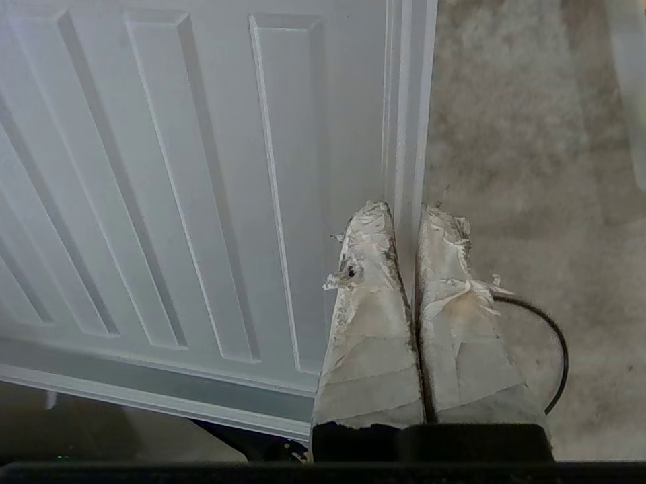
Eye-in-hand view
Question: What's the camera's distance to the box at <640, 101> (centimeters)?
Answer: 40.9 cm

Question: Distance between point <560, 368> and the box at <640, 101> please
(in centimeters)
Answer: 32.1 cm

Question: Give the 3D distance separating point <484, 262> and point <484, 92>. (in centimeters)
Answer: 19.6 cm

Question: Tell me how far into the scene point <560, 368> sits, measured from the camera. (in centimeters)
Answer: 51.5 cm

